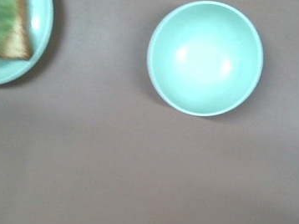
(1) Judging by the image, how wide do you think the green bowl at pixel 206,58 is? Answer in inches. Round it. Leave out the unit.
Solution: 5
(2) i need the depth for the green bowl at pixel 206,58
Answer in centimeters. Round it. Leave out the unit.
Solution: 43
